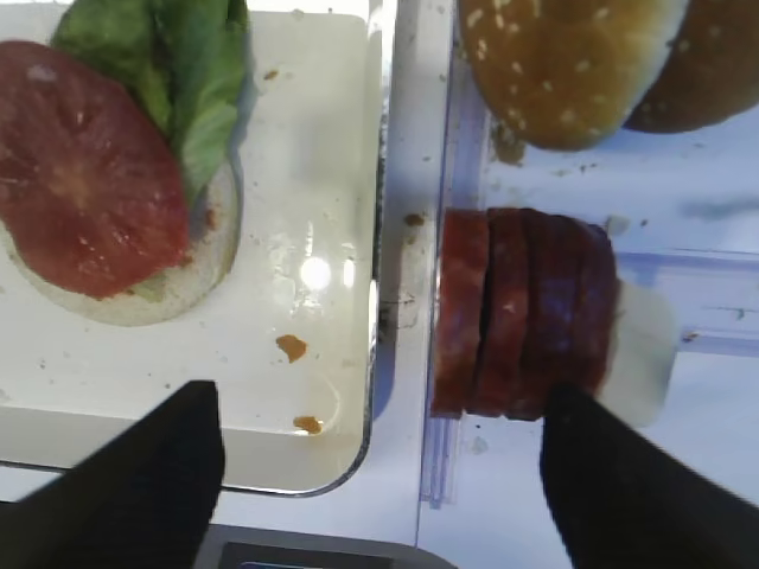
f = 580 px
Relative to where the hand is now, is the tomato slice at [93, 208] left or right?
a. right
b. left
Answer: b
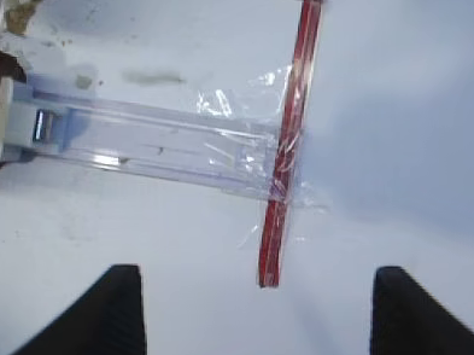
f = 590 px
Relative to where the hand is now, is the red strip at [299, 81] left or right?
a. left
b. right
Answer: b
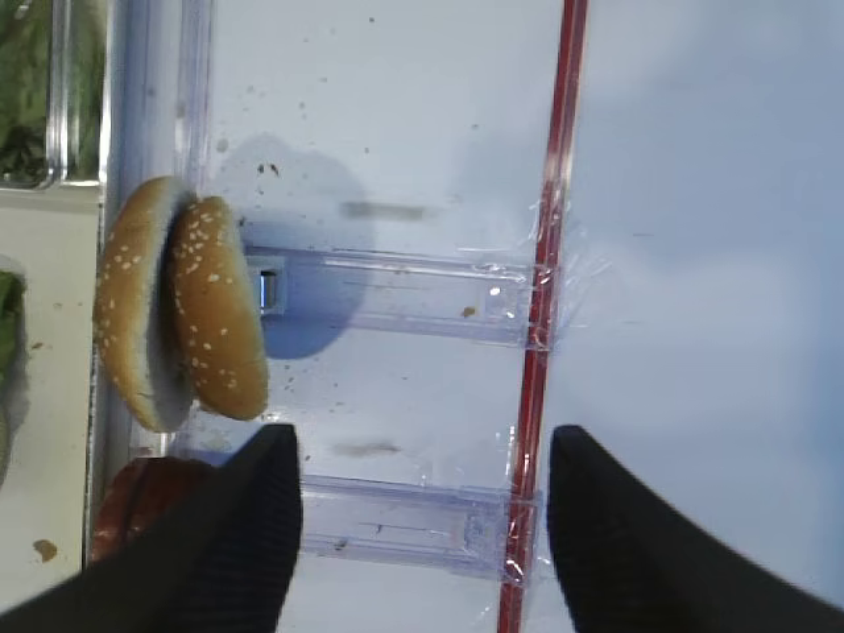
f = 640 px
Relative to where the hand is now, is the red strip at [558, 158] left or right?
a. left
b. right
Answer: b
